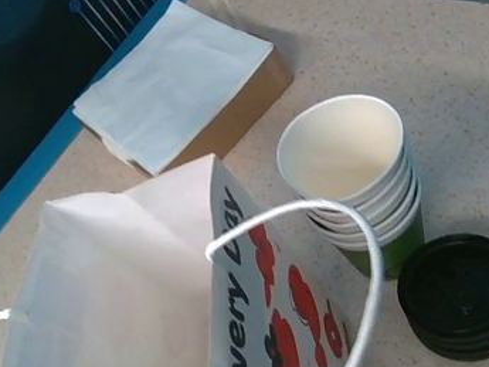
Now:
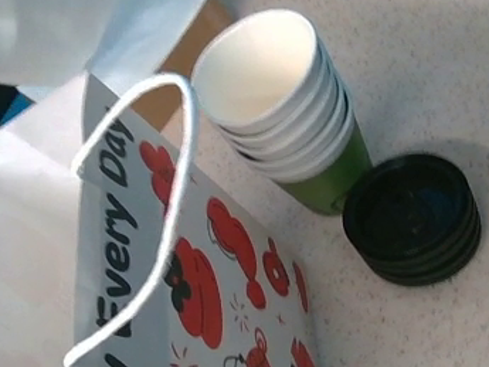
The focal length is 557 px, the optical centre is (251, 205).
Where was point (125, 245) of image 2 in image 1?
[242, 322]
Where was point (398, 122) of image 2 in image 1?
[449, 196]
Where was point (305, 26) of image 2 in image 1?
[393, 116]
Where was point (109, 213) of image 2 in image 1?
[231, 291]
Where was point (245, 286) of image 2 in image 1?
[314, 351]
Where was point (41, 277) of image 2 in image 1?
[122, 321]
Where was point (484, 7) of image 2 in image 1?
out of view
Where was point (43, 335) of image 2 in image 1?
out of view
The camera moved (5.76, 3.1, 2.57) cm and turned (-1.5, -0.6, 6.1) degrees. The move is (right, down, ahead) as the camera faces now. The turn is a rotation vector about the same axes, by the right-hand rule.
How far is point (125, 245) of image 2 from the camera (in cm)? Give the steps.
Same point in image 1: (242, 322)
Lens distortion: small
With the camera's turn undone = (242, 322) rotated by (1.5, 0.6, -6.1) degrees = (260, 307)
Parallax in x = 260 − 125 = 135 px
Pixels from centre = 260 − 251 = 9 px
Depth = (focal length × move right − pixels from centre × move ahead) / parallax = (557 × 5.76 − 9 × 2.57) / 135 = (3208.32 − 23.13) / 135 = 3185.19 / 135 = 23.6 cm
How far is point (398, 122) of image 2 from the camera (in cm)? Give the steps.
Same point in image 1: (449, 196)
Lens distortion: small
With the camera's turn undone = (449, 196) rotated by (1.5, 0.6, -6.1) degrees = (453, 160)
Parallax in x = 453 − 398 = 55 px
Pixels from centre = 453 − 251 = 202 px
Depth = (focal length × move right − pixels from centre × move ahead) / parallax = (557 × 5.76 − 202 × 2.57) / 55 = (3208.32 − 519.14) / 55 = 2689.18 / 55 = 48.9 cm
